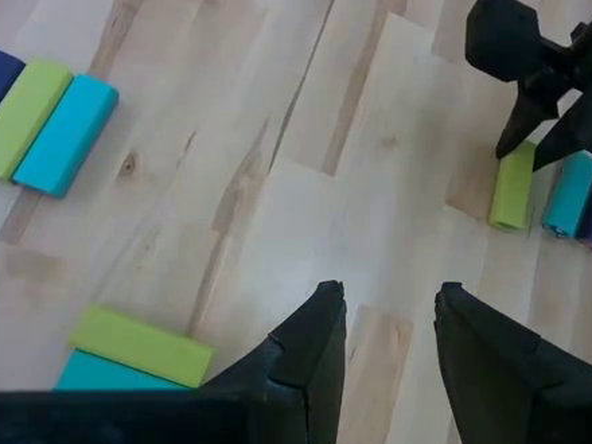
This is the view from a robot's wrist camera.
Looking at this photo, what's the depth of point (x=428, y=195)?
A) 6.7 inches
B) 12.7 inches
B

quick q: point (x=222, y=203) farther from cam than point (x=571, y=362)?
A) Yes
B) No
A

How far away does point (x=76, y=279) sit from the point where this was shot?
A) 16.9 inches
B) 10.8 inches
B

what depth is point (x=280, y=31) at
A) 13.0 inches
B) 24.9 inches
A

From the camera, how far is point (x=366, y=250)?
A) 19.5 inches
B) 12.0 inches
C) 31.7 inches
B

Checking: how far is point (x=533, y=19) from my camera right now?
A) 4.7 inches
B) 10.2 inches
B

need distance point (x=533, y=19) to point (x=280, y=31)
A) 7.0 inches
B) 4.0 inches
A

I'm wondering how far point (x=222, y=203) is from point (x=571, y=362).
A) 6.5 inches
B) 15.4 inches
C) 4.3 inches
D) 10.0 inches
D

